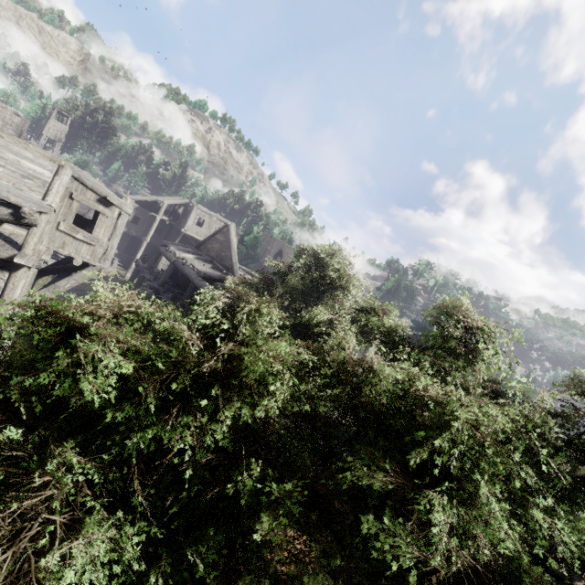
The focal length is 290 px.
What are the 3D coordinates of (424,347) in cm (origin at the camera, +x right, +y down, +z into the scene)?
(255, 107, 564)

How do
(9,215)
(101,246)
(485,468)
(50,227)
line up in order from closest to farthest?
(485,468), (9,215), (50,227), (101,246)

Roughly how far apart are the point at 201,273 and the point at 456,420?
51.0ft

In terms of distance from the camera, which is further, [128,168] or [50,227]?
[128,168]

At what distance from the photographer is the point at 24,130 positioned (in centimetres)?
3412

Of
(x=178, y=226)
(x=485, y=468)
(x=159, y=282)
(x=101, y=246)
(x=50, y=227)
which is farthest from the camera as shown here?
(x=178, y=226)

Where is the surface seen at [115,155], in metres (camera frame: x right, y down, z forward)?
(-46.33, -35.80, 76.62)

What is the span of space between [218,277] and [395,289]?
1268 inches

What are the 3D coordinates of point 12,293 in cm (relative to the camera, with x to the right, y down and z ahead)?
(-872, 4, 910)

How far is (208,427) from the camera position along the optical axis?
3977mm

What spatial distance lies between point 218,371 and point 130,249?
38.9 m

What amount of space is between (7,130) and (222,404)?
43.7 metres

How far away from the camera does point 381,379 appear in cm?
396

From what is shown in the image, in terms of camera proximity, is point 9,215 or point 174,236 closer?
point 9,215

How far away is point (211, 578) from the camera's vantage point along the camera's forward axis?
3047 millimetres

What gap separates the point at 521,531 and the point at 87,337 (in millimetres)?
5117

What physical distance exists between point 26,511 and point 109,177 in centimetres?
8547

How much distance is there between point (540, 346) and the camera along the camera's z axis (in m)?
65.1

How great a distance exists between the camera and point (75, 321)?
9.05 ft

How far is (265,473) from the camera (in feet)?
12.0

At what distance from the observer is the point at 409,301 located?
44875mm

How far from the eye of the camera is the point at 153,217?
32.5m

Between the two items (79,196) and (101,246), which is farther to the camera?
(101,246)
